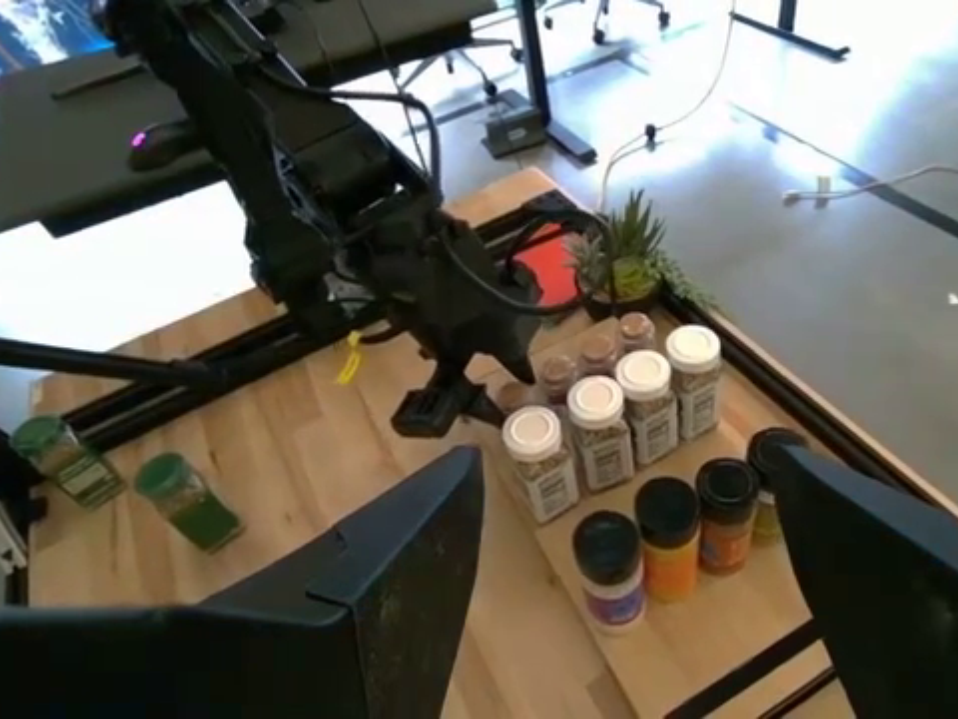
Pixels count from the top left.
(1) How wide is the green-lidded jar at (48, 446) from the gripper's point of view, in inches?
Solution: 1.9in
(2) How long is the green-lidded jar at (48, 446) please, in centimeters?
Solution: 11.2cm
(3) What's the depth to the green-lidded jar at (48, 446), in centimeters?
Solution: 63.0cm
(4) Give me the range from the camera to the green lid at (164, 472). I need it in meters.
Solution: 0.566m
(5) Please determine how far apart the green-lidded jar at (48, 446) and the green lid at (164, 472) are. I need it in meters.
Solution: 0.169m
